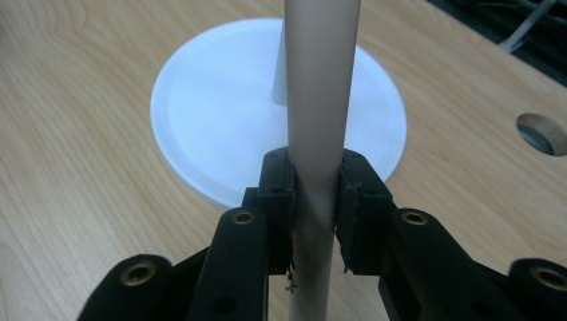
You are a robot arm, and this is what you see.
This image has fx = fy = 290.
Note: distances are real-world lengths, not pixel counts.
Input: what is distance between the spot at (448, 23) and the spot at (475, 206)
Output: about 24.4 centimeters
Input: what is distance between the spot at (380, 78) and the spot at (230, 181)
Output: about 17.0 centimeters
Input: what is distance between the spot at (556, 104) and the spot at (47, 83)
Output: about 47.7 centimeters
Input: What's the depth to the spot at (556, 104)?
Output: about 29.4 centimeters
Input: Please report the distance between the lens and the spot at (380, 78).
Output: about 27.0 centimeters
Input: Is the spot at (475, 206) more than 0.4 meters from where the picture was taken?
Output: no
